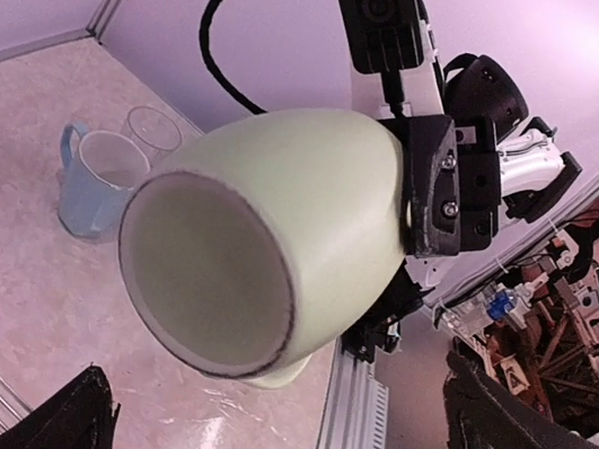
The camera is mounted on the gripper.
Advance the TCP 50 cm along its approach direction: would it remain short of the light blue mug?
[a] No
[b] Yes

a

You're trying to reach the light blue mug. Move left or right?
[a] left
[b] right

a

